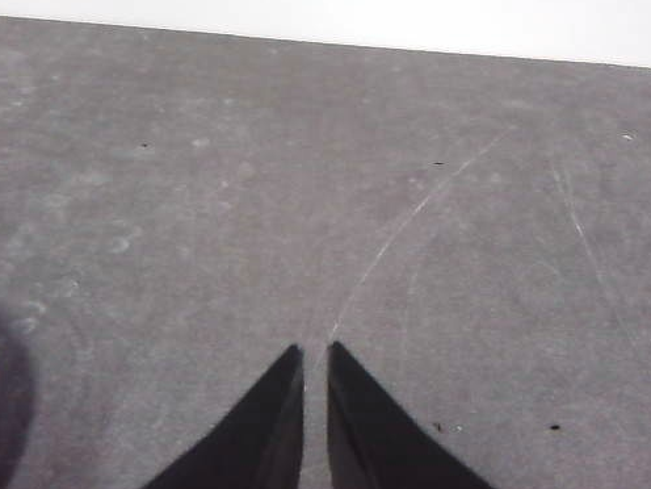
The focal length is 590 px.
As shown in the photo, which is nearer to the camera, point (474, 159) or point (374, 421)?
point (374, 421)

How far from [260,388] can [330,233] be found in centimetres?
27.3

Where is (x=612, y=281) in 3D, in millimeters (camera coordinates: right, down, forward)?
(173, 22, 364)

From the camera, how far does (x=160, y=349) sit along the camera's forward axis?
0.914 feet

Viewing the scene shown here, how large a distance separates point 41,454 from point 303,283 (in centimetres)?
15.1

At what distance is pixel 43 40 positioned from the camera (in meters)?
0.59

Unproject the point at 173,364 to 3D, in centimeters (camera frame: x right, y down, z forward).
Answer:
(-6.9, 5.5, 27.2)

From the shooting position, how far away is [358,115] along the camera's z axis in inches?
20.81

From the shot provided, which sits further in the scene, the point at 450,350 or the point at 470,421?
the point at 450,350

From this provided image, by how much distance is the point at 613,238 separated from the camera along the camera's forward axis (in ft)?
1.33

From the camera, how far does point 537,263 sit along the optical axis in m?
0.37

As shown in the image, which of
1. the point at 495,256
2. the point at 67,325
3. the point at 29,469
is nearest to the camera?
the point at 29,469

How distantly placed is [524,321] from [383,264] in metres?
0.08

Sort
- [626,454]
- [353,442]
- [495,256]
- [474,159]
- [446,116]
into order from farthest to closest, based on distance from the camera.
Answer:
[446,116] → [474,159] → [495,256] → [626,454] → [353,442]

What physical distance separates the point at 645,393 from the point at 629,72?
0.55 m

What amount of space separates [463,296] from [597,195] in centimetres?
18.7

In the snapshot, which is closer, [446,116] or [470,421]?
[470,421]

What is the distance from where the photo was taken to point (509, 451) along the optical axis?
0.842ft

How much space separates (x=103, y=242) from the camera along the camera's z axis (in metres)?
0.34

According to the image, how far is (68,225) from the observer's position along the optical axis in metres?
0.35

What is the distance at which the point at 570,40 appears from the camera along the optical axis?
703 millimetres

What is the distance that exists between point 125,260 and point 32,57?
1.103ft

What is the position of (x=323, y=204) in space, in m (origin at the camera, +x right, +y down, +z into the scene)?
(-0.001, -0.027, 0.400)
